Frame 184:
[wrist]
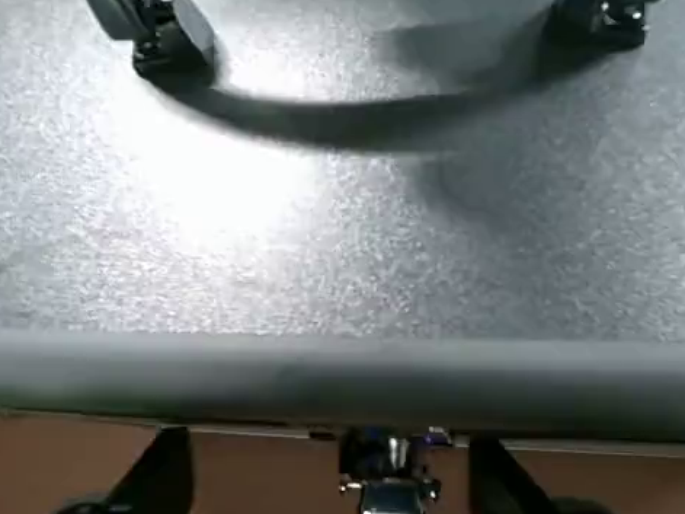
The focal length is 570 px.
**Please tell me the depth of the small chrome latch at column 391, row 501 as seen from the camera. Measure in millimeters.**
142

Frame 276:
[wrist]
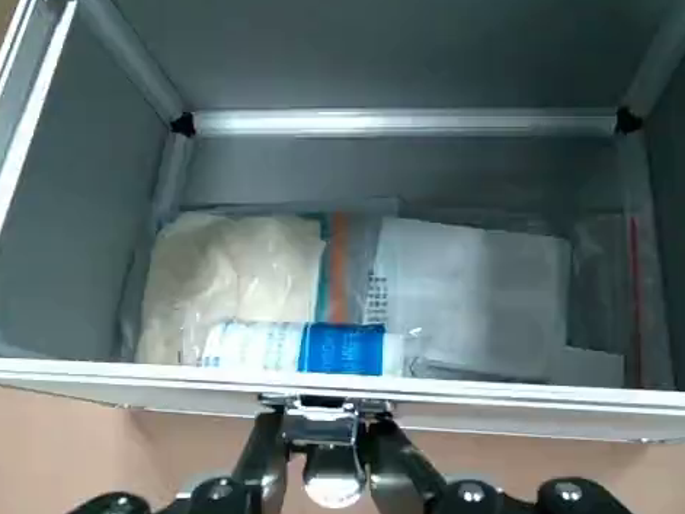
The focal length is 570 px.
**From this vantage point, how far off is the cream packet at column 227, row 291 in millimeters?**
262

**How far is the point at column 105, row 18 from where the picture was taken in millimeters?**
232

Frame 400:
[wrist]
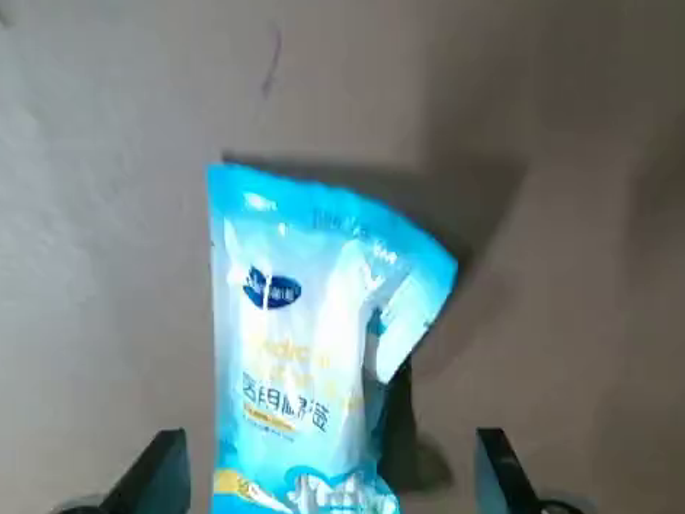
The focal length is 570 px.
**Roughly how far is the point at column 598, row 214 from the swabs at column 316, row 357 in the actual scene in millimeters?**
113

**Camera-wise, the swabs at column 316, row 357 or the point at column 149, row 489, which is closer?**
point at column 149, row 489

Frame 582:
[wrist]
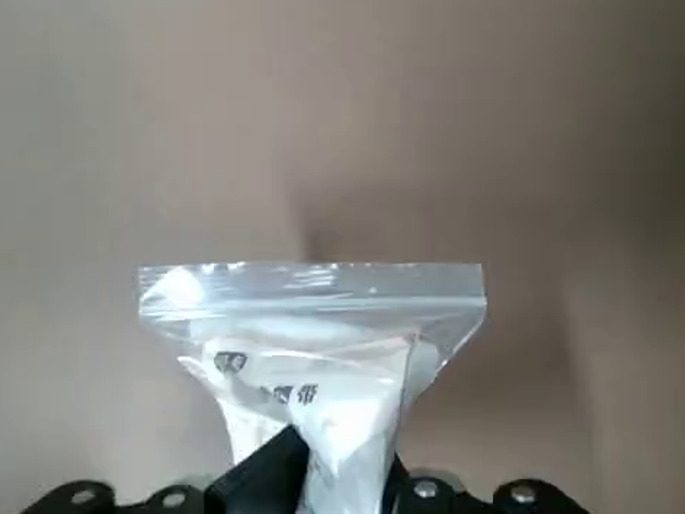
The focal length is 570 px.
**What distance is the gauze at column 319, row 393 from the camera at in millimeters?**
135

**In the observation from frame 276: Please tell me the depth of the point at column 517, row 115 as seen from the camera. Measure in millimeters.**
279

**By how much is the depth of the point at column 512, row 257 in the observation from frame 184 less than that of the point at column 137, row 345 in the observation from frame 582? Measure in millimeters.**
126

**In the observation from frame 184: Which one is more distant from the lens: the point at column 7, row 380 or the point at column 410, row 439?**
point at column 410, row 439

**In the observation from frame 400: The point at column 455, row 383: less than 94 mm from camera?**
No.

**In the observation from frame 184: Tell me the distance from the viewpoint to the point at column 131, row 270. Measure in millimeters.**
113

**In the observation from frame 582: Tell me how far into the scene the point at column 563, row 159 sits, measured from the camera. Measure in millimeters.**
181

